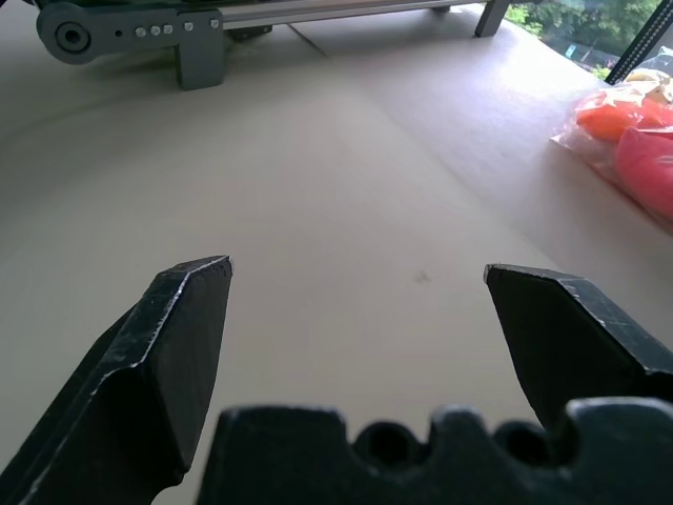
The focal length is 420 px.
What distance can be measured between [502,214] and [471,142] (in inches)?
3.85

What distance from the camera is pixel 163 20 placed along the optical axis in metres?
0.307

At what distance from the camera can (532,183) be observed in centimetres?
38.3

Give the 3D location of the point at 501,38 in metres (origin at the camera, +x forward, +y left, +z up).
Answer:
(0.591, -0.244, 0.308)

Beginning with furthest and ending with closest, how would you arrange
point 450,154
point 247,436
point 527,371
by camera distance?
1. point 450,154
2. point 527,371
3. point 247,436

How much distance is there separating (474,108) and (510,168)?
9.7cm

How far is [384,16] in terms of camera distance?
55.8 centimetres

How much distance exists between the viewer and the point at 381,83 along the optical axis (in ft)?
1.453

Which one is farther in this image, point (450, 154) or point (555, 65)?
point (555, 65)

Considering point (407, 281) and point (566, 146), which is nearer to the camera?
point (407, 281)

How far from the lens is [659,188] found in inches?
13.87

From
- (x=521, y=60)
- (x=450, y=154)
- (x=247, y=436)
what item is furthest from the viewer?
(x=521, y=60)

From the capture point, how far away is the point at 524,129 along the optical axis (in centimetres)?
44.2

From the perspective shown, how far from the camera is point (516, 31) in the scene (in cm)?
62.1

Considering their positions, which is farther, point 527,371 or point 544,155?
point 544,155

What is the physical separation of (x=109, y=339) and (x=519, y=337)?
0.259 feet

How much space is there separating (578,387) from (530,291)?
2.2cm

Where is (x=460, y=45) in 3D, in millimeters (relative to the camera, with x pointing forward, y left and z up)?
(546, -170, 274)

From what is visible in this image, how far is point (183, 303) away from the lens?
7.1 cm

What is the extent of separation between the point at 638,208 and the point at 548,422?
0.408m

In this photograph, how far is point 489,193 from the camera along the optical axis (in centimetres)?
36.2

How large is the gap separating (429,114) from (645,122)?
7.26 inches

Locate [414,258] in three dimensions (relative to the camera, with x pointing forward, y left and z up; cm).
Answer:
(29.4, -5.9, -0.4)
